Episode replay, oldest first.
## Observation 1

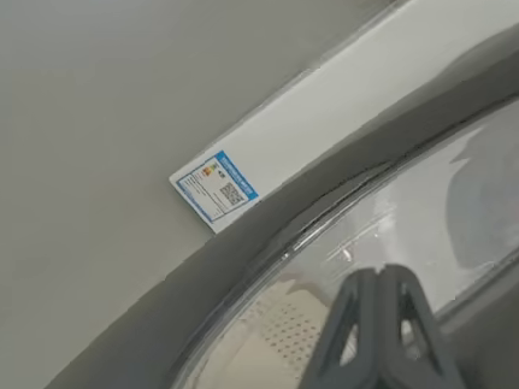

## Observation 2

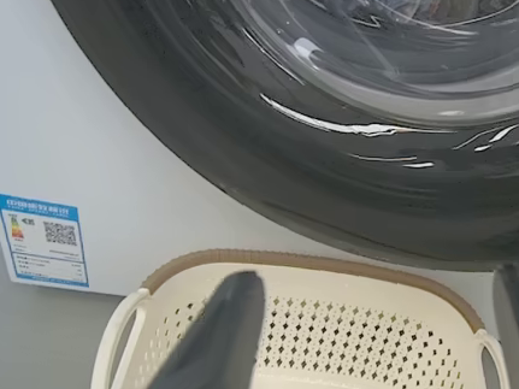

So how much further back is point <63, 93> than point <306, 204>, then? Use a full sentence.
Depth-wise, point <63, 93> exceeds point <306, 204> by 6 centimeters.
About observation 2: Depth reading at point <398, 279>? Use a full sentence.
Looking through the camera, point <398, 279> is about 50 centimeters away.
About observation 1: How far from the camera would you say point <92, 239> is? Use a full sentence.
The range from the camera to point <92, 239> is 68 centimeters.
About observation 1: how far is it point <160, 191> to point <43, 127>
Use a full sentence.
The real-world distance between point <160, 191> and point <43, 127> is approximately 14 centimeters.
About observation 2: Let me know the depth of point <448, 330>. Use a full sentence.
In camera coordinates, point <448, 330> has a depth of 49 centimeters.
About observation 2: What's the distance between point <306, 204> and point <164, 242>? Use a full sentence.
Between point <306, 204> and point <164, 242>, the distance is 19 centimeters.
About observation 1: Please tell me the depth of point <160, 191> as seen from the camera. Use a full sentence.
The distance from the camera to point <160, 191> comes out to 74 centimeters.
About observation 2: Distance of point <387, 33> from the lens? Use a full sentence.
The camera sees point <387, 33> at a depth of 44 centimeters.
